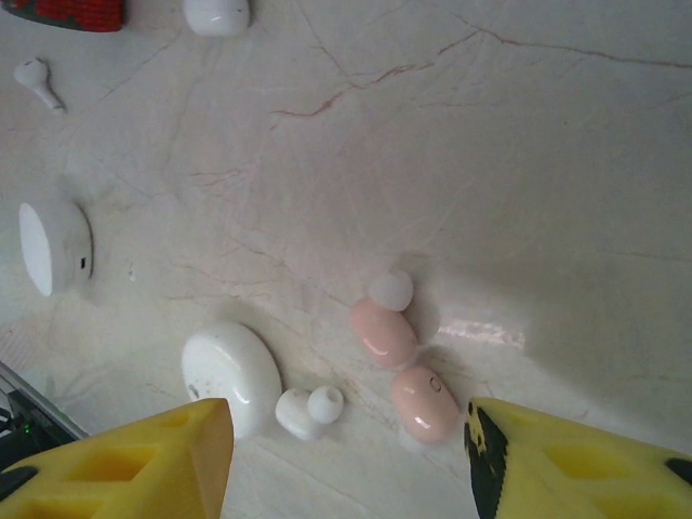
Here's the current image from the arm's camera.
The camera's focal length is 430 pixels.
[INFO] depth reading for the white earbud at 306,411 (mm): 149
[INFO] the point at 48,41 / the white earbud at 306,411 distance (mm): 226
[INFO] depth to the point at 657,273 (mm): 84
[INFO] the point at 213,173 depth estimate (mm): 162
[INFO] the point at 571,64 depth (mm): 84
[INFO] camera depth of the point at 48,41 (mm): 217
